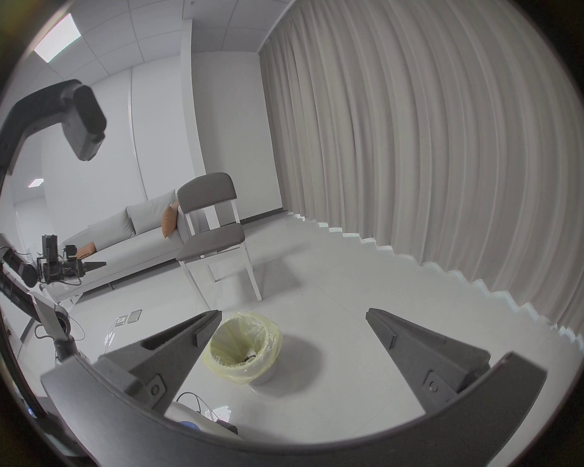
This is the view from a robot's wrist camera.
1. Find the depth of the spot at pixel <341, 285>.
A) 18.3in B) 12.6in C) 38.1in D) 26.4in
C)
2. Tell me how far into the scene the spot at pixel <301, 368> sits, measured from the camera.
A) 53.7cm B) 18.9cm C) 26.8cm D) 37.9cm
A)
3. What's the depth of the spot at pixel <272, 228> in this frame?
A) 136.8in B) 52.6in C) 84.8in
C)
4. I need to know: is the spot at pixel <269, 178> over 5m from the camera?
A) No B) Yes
A)
